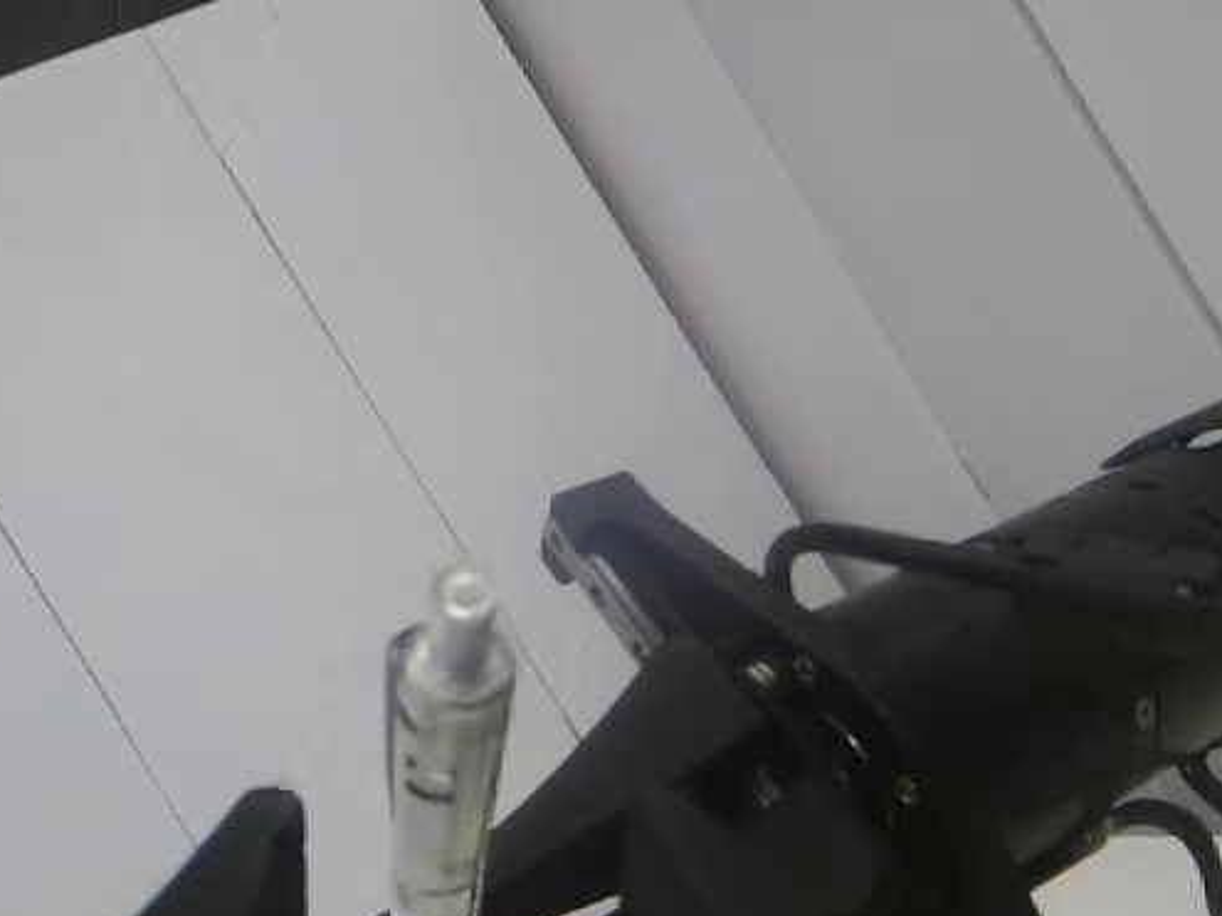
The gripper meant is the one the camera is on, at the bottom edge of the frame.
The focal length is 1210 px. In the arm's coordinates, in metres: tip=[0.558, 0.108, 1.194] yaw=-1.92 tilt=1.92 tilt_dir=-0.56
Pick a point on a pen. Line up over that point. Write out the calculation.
Pen: pixel (443, 801)
Where the gripper would land: (462, 872)
Offset right in the picture ≈ 0.002 m
Offset up in the picture ≈ 0.002 m
Picture right, in the arm's axes = (cos(yaw), sin(yaw)) = (cos(-1.92), sin(-1.92)) = (-0.342, -0.940)
Picture up, in the arm's axes = (-sin(yaw), cos(yaw)) = (0.940, -0.342)
Move = offset right × picture right + offset up × picture up = 0.002 × (-0.342, -0.940) + 0.002 × (0.940, -0.342) = (0.001, -0.003) m
Goal = tip + move = (0.558, 0.108) + (0.001, -0.003) = (0.559, 0.105) m
Distance to move = √(0.001² + (-0.003)²) = 0.003 m
Already lined up (within 0.02 m)? 0.003 < 0.02, so yes
